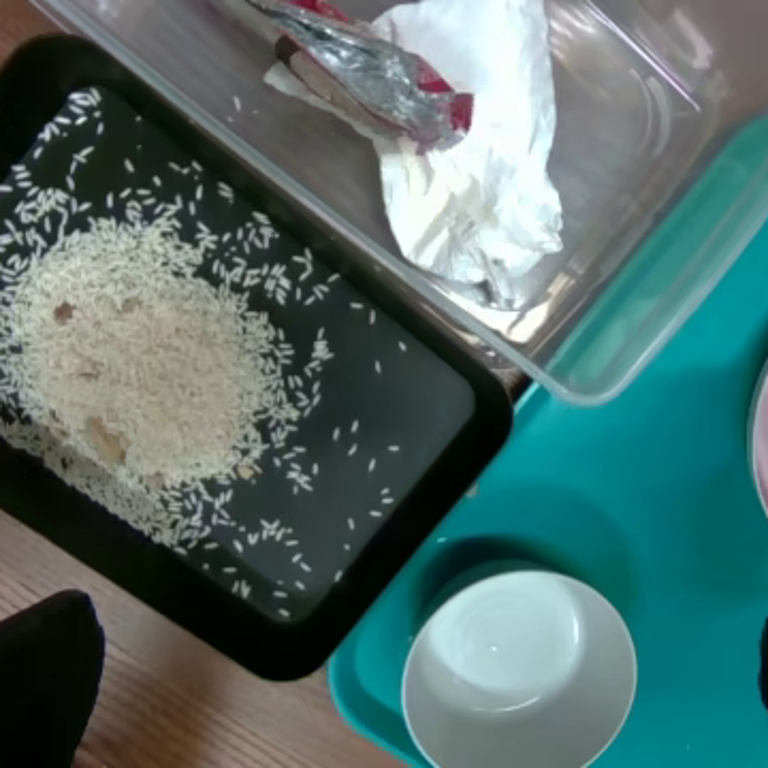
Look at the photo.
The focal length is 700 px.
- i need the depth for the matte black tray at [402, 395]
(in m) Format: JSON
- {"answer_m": 0.363}
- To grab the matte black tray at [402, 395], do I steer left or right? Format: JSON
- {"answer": "left"}
